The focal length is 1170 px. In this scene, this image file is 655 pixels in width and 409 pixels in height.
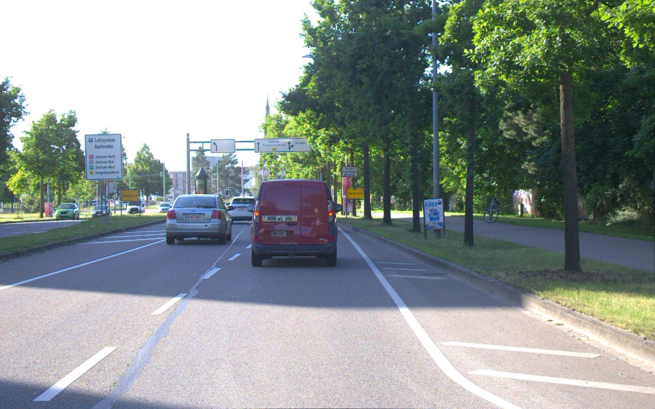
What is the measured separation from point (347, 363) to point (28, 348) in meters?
3.19

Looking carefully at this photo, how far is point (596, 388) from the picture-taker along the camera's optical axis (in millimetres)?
9208

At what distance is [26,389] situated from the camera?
899 centimetres

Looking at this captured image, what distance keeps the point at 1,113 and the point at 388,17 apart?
4887cm

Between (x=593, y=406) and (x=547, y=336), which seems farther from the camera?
(x=547, y=336)

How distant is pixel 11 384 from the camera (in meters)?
9.28

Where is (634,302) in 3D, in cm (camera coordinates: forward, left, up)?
(1488, -393, -129)

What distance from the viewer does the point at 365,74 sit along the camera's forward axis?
38.9 metres

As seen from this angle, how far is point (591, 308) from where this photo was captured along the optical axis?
14049 millimetres

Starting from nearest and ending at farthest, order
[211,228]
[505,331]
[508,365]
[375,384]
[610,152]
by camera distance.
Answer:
[375,384]
[508,365]
[505,331]
[211,228]
[610,152]

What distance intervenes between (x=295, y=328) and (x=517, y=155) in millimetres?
54483

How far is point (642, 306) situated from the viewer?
14351 mm

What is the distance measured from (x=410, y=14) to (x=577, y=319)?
27728 millimetres

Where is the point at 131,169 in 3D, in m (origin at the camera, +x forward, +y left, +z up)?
(51.24, 8.49, 1.35)

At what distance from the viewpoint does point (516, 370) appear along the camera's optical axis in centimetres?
1015

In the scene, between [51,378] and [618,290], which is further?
[618,290]

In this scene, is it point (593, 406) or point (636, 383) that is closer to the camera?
point (593, 406)

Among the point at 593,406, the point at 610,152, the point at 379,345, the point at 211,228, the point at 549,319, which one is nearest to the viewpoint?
the point at 593,406

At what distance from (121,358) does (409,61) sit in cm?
2667

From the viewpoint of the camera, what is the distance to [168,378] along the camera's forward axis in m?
9.64

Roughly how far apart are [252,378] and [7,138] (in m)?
72.2

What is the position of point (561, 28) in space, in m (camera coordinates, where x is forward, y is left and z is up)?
(16.35, -3.30, 2.39)

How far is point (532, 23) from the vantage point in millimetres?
18168
